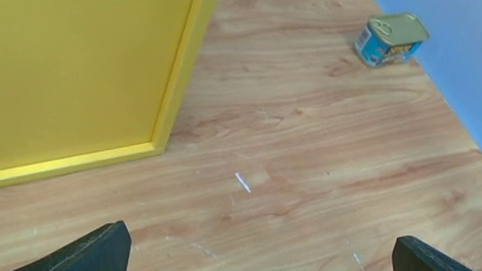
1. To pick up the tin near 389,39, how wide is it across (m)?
0.07 metres
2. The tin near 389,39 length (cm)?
I'd put the tin near 389,39 at 11 centimetres.
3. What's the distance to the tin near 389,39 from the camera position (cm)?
It's about 65 centimetres away.
